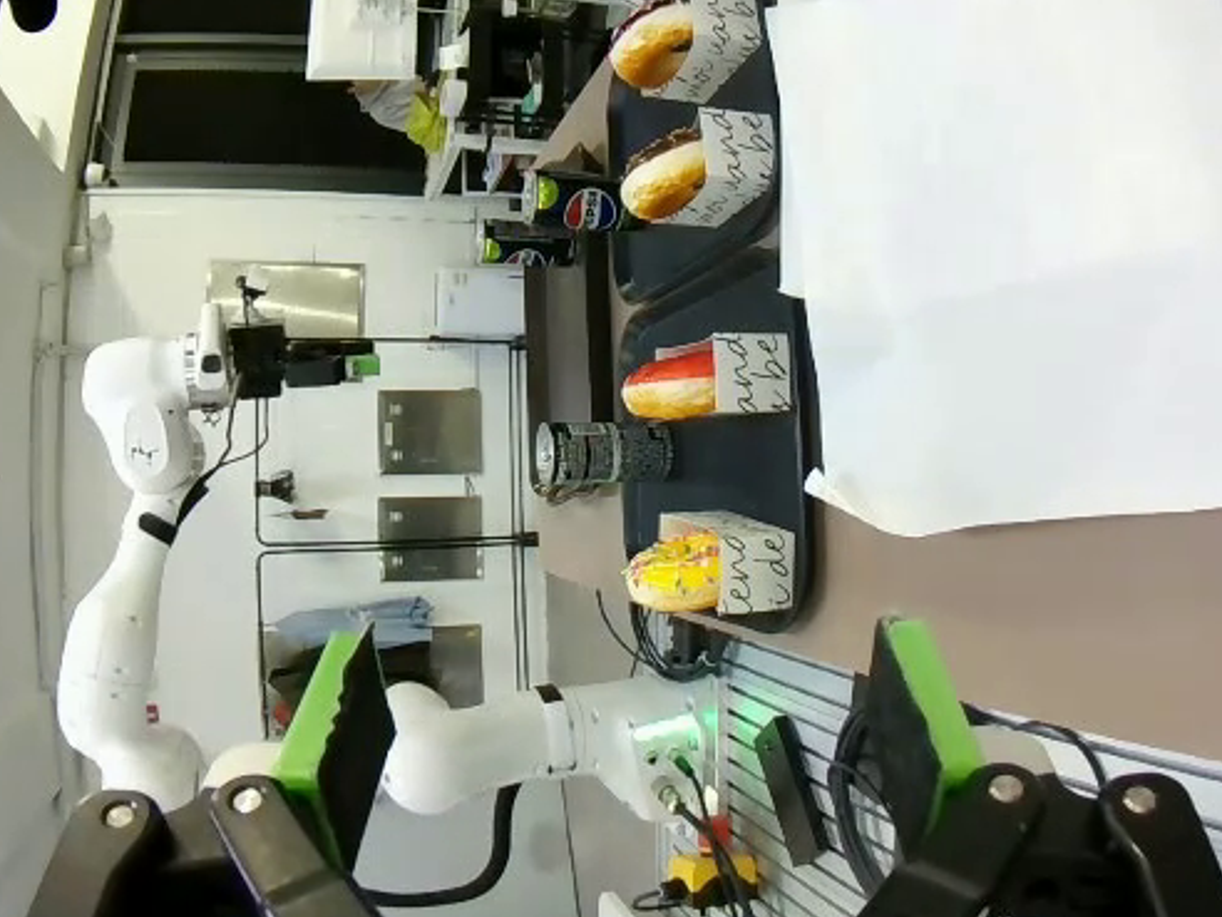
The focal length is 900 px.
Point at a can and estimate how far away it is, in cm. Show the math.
Location: (512, 244)
Edge pixels: (478, 243), (574, 243)
Size in the image = 574 − 478 = 96 px
Real size ≈ 11.3 cm
Depth = focal length × real size ÷ size in the image = 900 × 11.3 ÷ 96 = 105.9 cm
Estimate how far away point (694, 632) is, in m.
1.03
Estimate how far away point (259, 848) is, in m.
0.09
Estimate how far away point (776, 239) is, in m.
0.61
